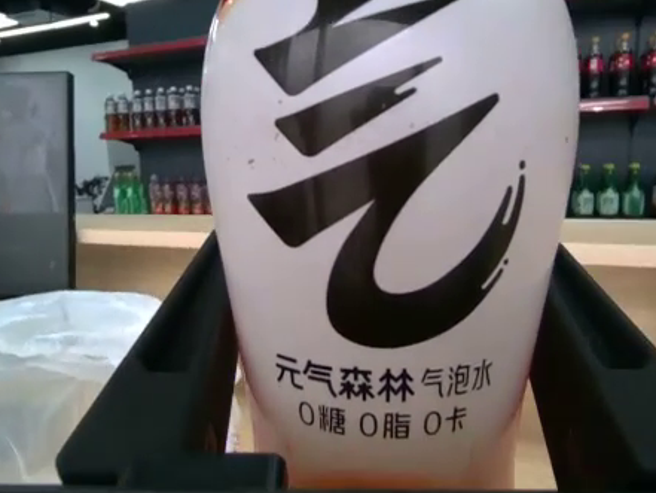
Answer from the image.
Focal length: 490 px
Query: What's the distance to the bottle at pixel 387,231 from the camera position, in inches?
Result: 2.7
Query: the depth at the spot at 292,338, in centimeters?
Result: 8.0
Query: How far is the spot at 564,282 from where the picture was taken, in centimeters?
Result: 9.7
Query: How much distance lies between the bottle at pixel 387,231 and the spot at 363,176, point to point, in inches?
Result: 0.3
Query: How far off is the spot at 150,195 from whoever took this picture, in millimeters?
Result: 2325
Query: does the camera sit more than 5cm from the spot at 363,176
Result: Yes
